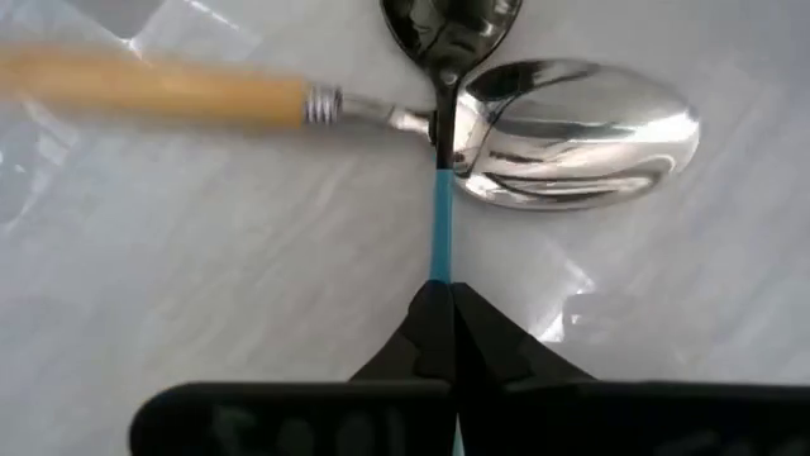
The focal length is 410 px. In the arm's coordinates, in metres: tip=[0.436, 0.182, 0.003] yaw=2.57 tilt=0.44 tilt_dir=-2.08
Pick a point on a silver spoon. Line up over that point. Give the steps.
Silver spoon: pixel (576, 132)
Where the gripper would land: (446, 300)
Gap right in the image ≈ 0.033 m
Gap up in the image ≈ 0.044 m
Image right, in the arm's axes = (cos(yaw), sin(yaw)) = (cos(2.57), sin(2.57)) = (-0.841, 0.541)
Image up, in the arm's axes = (-sin(yaw), cos(yaw)) = (-0.541, -0.841)
Move = gap right × image right + gap up × image up = 0.033 × (-0.841, 0.541) + 0.044 × (-0.541, -0.841) = (-0.052, -0.019) m
Goal = tip + move = (0.436, 0.182) + (-0.052, -0.019) = (0.384, 0.163) m
Distance to move = √((-0.052)² + (-0.019)²) = 0.055 m
Already lined up (within 0.02 m)? 0.055 ≥ 0.02, so no
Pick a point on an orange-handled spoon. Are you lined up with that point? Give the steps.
Orange-handled spoon: pixel (153, 86)
Where the gripper would land: (446, 300)
Gap right in the image ≈ -0.080 m
Gap up in the image ≈ 0.057 m
Image right, in the arm's axes = (cos(yaw), sin(yaw)) = (cos(2.57), sin(2.57)) = (-0.841, 0.541)
Image up, in the arm's axes = (-sin(yaw), cos(yaw)) = (-0.541, -0.841)
Move = gap right × image right + gap up × image up = -0.080 × (-0.841, 0.541) + 0.057 × (-0.541, -0.841) = (0.036, -0.091) m
Goal = tip + move = (0.436, 0.182) + (0.036, -0.091) = (0.472, 0.091) m
Distance to move = √(0.036² + (-0.091)²) = 0.098 m
Lined up (within 0.02 m)? 0.098 ≥ 0.02, so no
